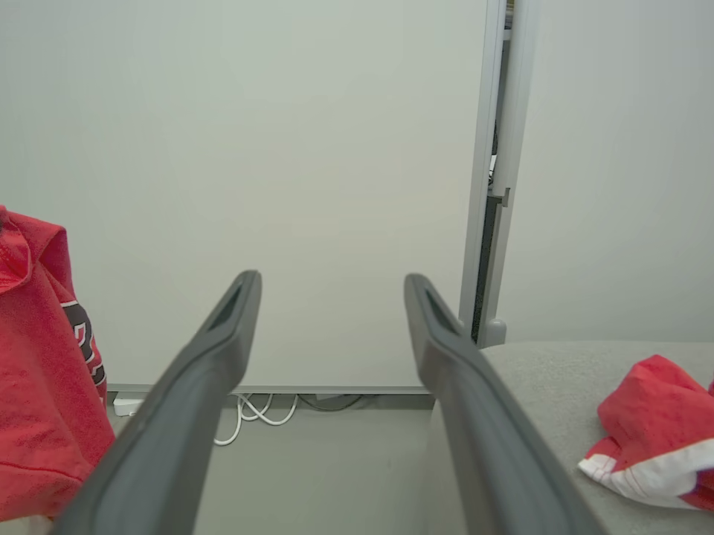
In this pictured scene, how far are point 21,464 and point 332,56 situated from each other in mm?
610

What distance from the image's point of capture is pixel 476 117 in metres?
0.610

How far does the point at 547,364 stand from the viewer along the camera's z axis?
0.416 meters

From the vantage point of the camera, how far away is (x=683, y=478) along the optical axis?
22.1 centimetres

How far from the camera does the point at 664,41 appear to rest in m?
0.565

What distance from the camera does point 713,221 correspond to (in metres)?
0.666

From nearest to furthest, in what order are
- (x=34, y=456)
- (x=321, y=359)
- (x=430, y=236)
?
(x=34, y=456) → (x=430, y=236) → (x=321, y=359)

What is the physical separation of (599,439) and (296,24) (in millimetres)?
650

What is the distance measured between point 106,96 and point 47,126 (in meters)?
0.131

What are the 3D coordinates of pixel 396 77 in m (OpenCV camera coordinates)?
(0.063, -0.306, 0.586)

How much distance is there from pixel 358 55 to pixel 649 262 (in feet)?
2.135

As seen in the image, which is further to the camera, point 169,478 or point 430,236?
point 430,236

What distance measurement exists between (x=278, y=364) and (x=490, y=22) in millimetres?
729

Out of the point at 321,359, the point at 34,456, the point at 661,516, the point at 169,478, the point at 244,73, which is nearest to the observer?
the point at 169,478

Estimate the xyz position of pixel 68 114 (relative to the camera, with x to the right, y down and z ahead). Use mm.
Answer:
(-504, -267, 591)

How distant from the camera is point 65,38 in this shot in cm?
55.0

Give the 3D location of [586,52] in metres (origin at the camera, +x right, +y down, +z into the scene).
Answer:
(0.360, -0.338, 0.573)

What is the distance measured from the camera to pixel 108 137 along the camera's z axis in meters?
0.607

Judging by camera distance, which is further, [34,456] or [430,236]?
[430,236]

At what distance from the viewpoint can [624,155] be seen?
629mm

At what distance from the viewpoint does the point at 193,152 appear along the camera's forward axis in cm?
62.0

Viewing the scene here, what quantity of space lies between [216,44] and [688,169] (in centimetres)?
82.4
